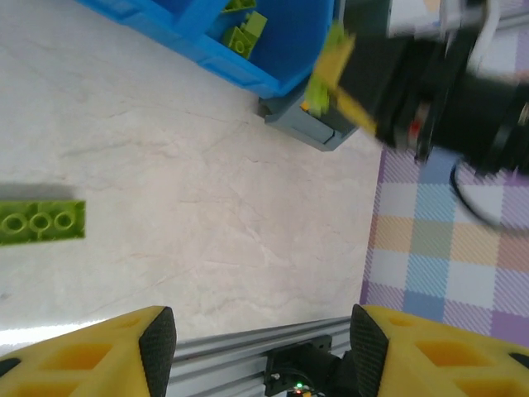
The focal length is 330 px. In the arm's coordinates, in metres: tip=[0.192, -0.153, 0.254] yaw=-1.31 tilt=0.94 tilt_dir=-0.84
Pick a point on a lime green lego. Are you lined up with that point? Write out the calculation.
Lime green lego: at (26, 221)
Going straight down, the gripper lands at: (24, 234)
Offset right in the picture ≈ 0.002 m
Offset up in the picture ≈ 0.010 m
Picture right, in the arm's axes = (cos(yaw), sin(yaw)) = (cos(-1.31), sin(-1.31)) = (0.258, -0.966)
Picture up, in the arm's axes = (-sin(yaw), cos(yaw)) = (0.966, 0.258)
Move = offset right × picture right + offset up × picture up = 0.002 × (0.258, -0.966) + 0.010 × (0.966, 0.258) = (0.010, 0.001) m
Target = tip + move = (0.192, -0.153) + (0.010, 0.001) = (0.202, -0.152) m
Length of the move = √(0.010² + 0.001²) = 0.010 m
Lined up (within 0.02 m)? 0.010 < 0.02, so yes
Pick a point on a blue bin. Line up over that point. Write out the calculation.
Blue bin: at (190, 26)
Going straight down, the gripper lands at: (24, 234)
Offset right in the picture ≈ 0.114 m
Offset up in the picture ≈ 0.168 m
Picture right, in the arm's axes = (cos(yaw), sin(yaw)) = (cos(-1.31), sin(-1.31)) = (0.258, -0.966)
Picture up, in the arm's axes = (-sin(yaw), cos(yaw)) = (0.966, 0.258)
Move = offset right × picture right + offset up × picture up = 0.114 × (0.258, -0.966) + 0.168 × (0.966, 0.258) = (0.192, -0.067) m
Target = tip + move = (0.192, -0.153) + (0.192, -0.067) = (0.384, -0.220) m
Length of the move = √(0.192² + (-0.067)²) = 0.203 m
Lined up before moving (within 0.02 m)? 0.203 ≥ 0.02, so no
